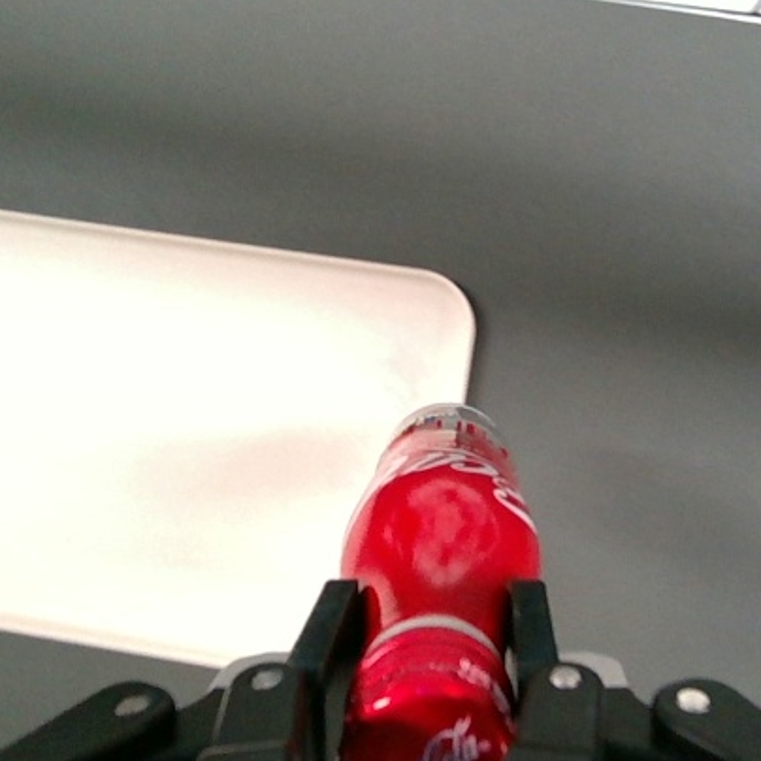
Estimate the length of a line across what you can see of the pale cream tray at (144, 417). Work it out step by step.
Actual size ≈ 26.6 cm
Opposite edges: (129, 652), (188, 238)
Size in the image = √((188 - 129)² + (652 - 238)²) = 418 px
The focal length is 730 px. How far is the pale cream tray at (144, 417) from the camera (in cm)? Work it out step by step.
Depth = focal length × actual size / size in the image = 730 × 26.6 / 418 = 46.5 cm
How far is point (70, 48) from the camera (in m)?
0.454
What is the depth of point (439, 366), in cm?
44.7
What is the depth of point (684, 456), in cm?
44.3
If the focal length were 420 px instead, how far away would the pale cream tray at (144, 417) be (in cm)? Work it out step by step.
Depth = focal length × actual size / size in the image = 420 × 26.6 / 418 = 26.7 cm
